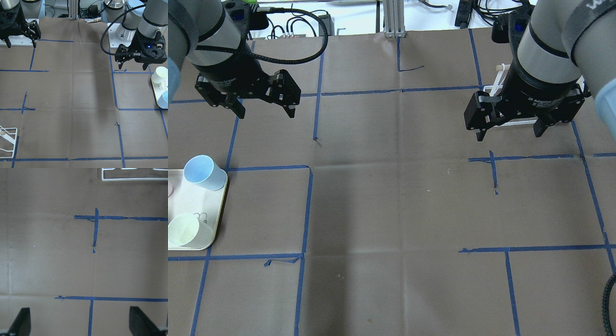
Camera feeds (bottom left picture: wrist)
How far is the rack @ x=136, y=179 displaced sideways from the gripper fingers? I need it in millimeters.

178 mm right.

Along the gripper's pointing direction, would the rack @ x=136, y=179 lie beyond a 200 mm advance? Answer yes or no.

Yes.

